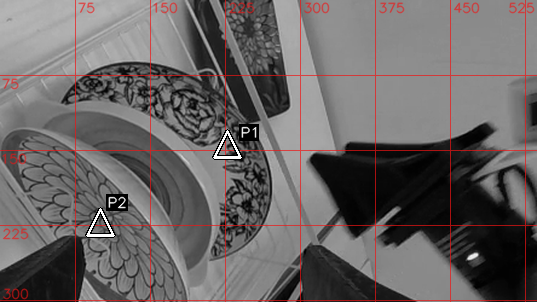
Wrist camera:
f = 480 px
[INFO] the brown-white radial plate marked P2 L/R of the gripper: left
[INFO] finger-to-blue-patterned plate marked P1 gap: 10.9 in
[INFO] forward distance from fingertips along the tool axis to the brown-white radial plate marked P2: 6.7 in
